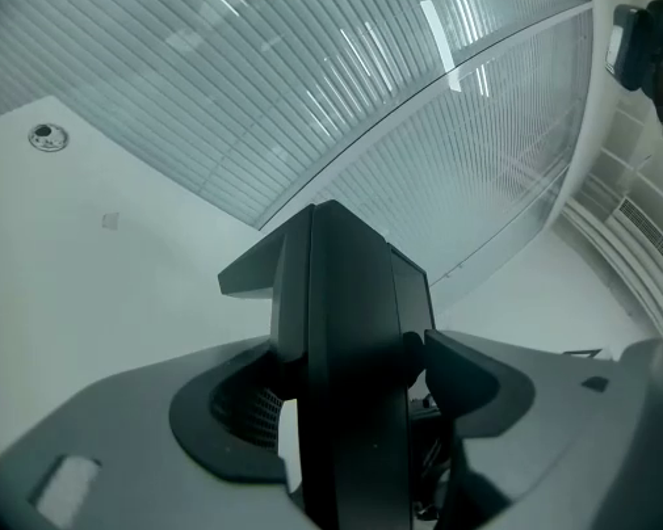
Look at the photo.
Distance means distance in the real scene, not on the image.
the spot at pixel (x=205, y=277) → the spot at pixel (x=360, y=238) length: 25.4 centimetres.
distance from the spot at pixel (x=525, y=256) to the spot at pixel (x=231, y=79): 270.3 centimetres.
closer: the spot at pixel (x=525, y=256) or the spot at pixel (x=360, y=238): The spot at pixel (x=360, y=238).
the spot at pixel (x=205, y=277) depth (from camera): 26.6 centimetres.
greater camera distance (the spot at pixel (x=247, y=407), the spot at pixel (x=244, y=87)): The spot at pixel (x=244, y=87).
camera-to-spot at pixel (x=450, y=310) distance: 187.5 centimetres.
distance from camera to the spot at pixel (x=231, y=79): 21.8 centimetres.
